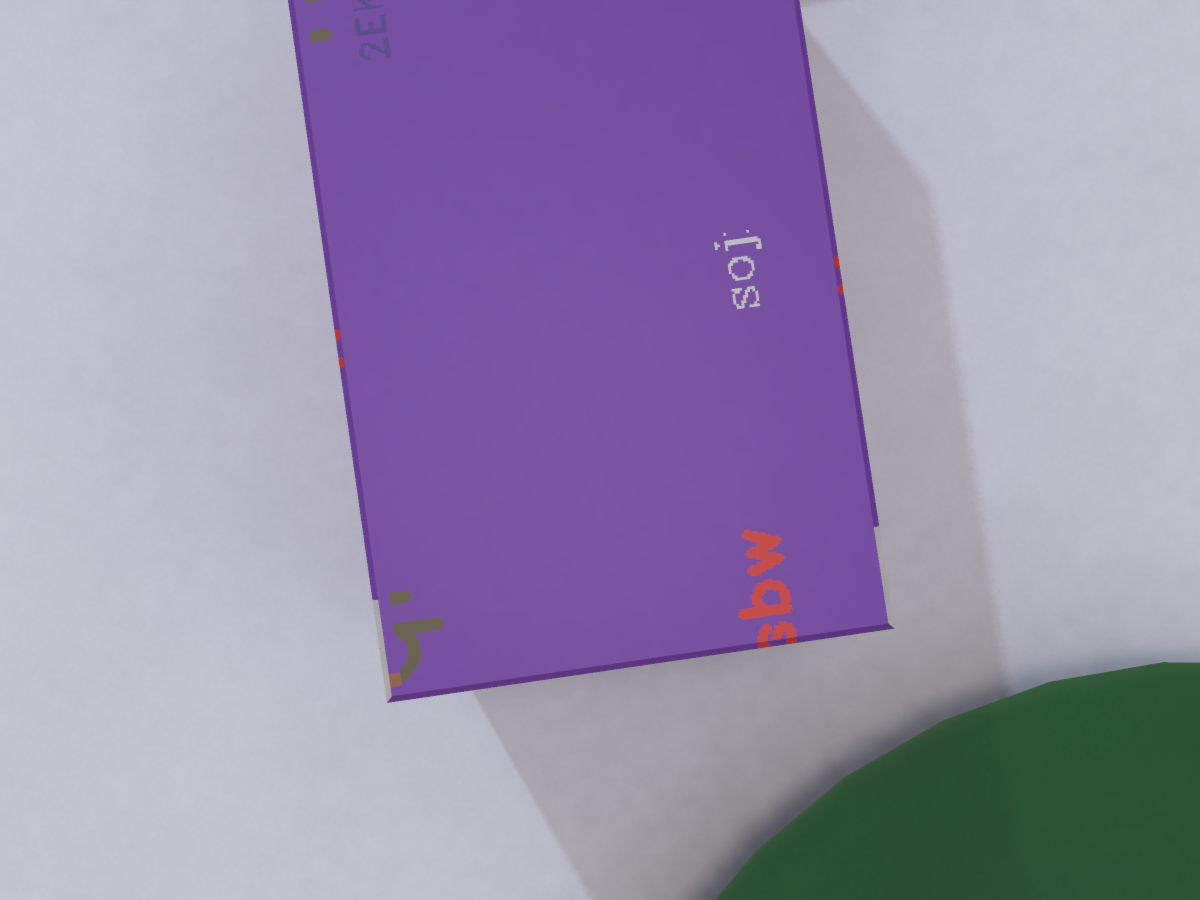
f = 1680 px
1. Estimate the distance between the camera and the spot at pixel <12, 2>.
28.5 centimetres.
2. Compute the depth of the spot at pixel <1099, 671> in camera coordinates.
28.1 centimetres.
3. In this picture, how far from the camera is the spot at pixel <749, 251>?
20.3 centimetres.
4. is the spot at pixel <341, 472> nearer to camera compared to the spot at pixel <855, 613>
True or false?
False.
